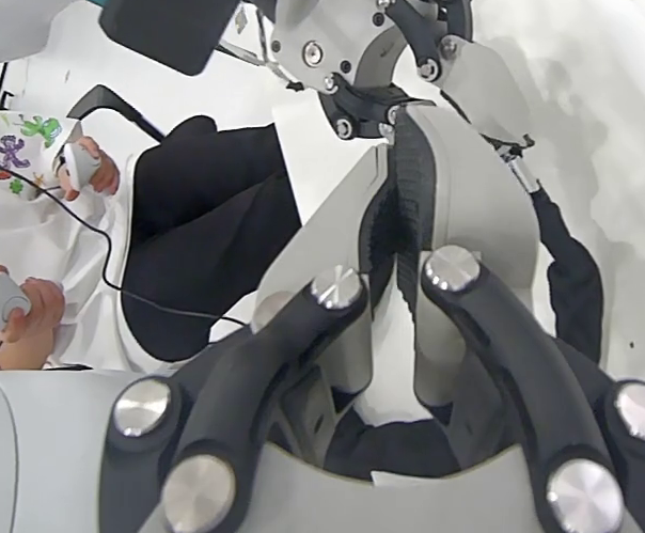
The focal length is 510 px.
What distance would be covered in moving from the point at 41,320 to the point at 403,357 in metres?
0.692

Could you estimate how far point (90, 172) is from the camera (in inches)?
34.79

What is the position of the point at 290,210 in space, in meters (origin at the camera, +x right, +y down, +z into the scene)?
(-0.047, -0.076, 0.710)

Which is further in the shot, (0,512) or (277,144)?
(277,144)

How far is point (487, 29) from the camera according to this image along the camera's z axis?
0.921 feet

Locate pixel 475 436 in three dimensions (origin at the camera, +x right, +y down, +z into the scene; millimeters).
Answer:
(25, 28, 89)

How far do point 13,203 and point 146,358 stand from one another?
12.50 inches

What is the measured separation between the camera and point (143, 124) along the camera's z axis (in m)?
1.074

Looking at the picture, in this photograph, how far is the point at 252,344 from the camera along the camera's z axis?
84 millimetres

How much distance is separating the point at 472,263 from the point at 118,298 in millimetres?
849

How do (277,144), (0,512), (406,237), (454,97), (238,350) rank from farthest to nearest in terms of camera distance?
(277,144) > (0,512) > (454,97) > (406,237) > (238,350)

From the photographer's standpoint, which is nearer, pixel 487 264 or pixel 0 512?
pixel 487 264

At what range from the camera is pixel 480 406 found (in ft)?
0.282

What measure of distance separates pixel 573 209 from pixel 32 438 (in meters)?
0.382

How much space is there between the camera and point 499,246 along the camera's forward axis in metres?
0.094

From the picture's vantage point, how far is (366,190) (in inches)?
4.36

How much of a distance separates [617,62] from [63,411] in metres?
0.438

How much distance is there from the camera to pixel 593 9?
7.19 inches

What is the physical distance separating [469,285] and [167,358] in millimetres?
888

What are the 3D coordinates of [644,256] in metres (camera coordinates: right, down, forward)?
(0.140, -0.001, 0.208)

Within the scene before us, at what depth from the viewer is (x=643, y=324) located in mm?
209

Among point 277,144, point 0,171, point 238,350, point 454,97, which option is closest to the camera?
point 238,350

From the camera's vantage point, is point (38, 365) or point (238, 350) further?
point (38, 365)
